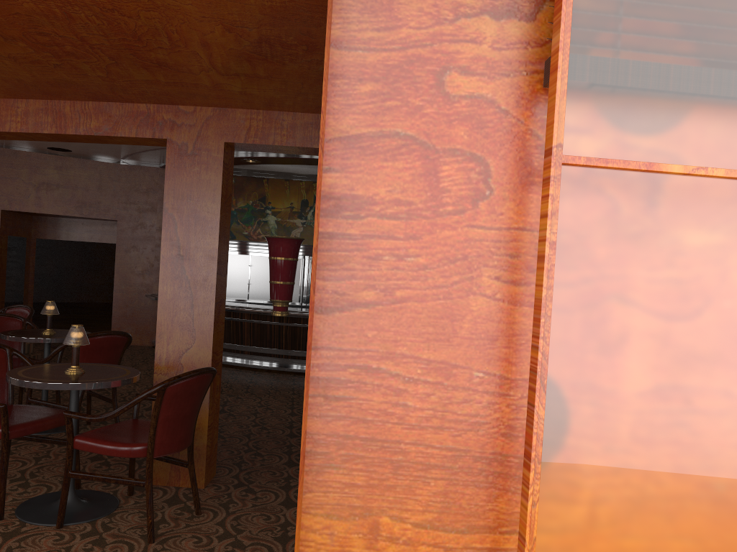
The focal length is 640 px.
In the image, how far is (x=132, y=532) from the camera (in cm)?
312

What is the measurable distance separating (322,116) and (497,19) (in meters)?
0.44

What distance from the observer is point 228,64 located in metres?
2.91

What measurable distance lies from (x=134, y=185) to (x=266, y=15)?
11149mm

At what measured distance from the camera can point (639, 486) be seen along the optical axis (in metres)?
1.25

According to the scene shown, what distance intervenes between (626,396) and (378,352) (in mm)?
492

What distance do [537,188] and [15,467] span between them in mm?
3880

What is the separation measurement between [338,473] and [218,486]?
2791 millimetres

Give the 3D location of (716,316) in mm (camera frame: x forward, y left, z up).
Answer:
(1260, -687, -63)

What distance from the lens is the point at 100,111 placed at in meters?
3.78

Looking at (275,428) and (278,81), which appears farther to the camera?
(275,428)

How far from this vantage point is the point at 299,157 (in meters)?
10.5

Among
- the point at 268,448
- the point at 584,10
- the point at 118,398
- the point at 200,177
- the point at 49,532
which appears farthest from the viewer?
the point at 118,398

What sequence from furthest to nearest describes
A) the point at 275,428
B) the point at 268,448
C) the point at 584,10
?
1. the point at 275,428
2. the point at 268,448
3. the point at 584,10

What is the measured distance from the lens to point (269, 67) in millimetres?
2925

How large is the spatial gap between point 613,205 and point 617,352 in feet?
0.94

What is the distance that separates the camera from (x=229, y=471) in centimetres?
411

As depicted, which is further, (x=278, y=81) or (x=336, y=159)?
(x=278, y=81)

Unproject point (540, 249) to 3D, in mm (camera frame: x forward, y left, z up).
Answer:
(1228, -330, 69)

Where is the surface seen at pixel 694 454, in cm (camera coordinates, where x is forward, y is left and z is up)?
(126, -65, -34)

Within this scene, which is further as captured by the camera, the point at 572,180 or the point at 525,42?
the point at 525,42

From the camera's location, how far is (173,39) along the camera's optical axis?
2.63 metres

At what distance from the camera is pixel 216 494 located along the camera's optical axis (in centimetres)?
369
